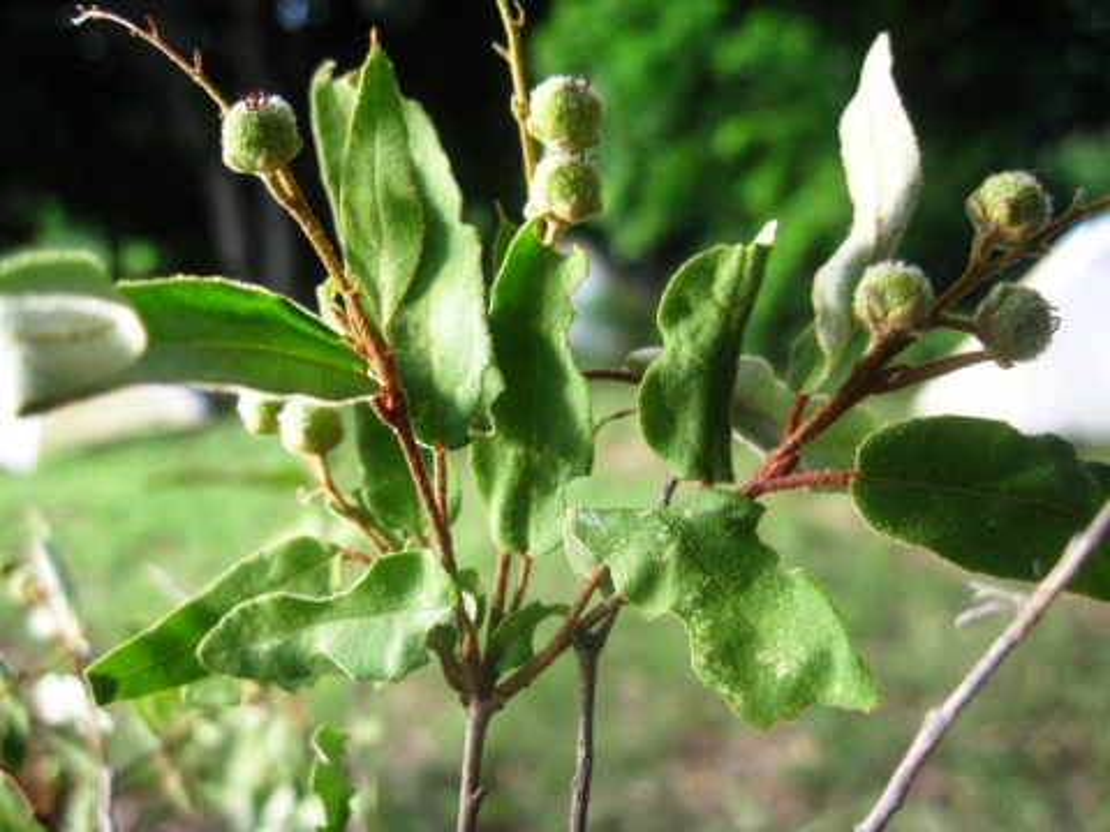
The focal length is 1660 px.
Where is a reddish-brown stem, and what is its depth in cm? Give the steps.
Position in the image: (428, 507)
Opposite edges: (387, 366), (477, 671)
Apparent size = √((477 − 387)² + (671 − 366)²) = 318 px
Real size ≈ 2.4 cm
Distance = focal length × real size / apparent size = 1660 × 2.4 / 318 = 12.5 cm
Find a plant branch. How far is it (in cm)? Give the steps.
Position in the image: (160, 47)
Opposite edges: (79, 5), (227, 107)
Apparent size = √((227 − 79)² + (107 − 5)²) = 180 px
Real size ≈ 1.4 cm
Distance = focal length × real size / apparent size = 1660 × 1.4 / 180 = 12.9 cm
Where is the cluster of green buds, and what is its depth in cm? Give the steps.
Position in the image: (565, 151)
Opposite edges: (565, 77), (565, 223)
Apparent size = 223 − 77 = 146 px
Real size ≈ 1.2 cm
Distance = focal length × real size / apparent size = 1660 × 1.2 / 146 = 13.6 cm
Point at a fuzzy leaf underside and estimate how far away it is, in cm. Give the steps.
Position in the image: (872, 199)
Opposite edges: (812, 389), (886, 38)
Apparent size = √((886 − 812)² + (389 − 38)²) = 359 px
Real size ≈ 2.8 cm
Distance = focal length × real size / apparent size = 1660 × 2.8 / 359 = 12.9 cm
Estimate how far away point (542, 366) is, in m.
0.132
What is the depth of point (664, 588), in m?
0.123
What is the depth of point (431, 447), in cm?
13.0
